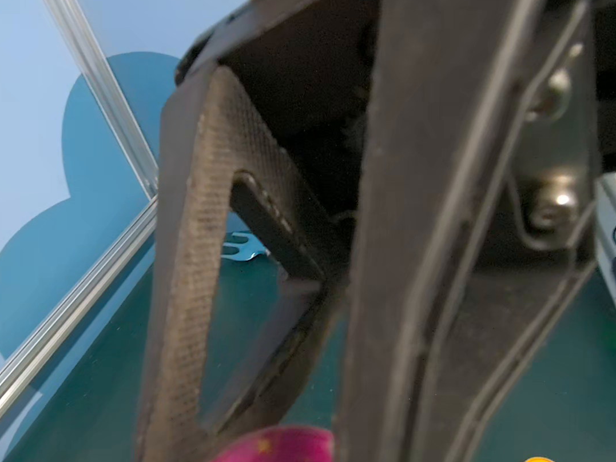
Question: Quick one: depth of point (285,75)?
Answer: Roughly 3.1 in.

Question: How much more distant than point (568,461) is point (601,314)?
Answer: It's 4.3 in farther away.

Question: What's the camera depth reading for point (54,345)?
Answer: 19.4 in, roughly.

Question: Point (191,275) is how far from the camera?
Answer: The depth is 2.8 in.

Question: Depth reading at point (177,104)?
Answer: Depth: 3.1 in.

Question: Estimate the distance between the camera and point (288,24).
Answer: It's about 2.8 in away.

Question: Measure how far point (191,275) and point (54,345) are from each other.
Answer: Estimated: 21.7 in.

